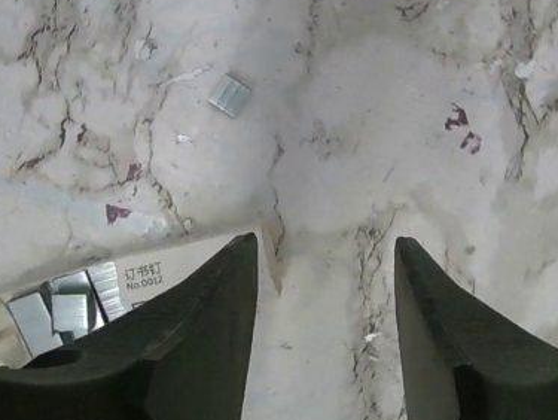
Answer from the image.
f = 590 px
How far is the spot at (374, 331) from me, looking through this camera? Reply in plain English. -> Approximately 9.5 inches.
How far are the spot at (94, 258) and the spot at (374, 331) from each other? Reply in plain English. -> The distance is about 4.5 inches.
distance the spot at (201, 116) and the spot at (201, 237)
Reply in plain English. -> My estimate is 1.8 inches.
Quick one: depth of the spot at (54, 294)? Reply in plain English. -> About 8.9 inches from the camera.
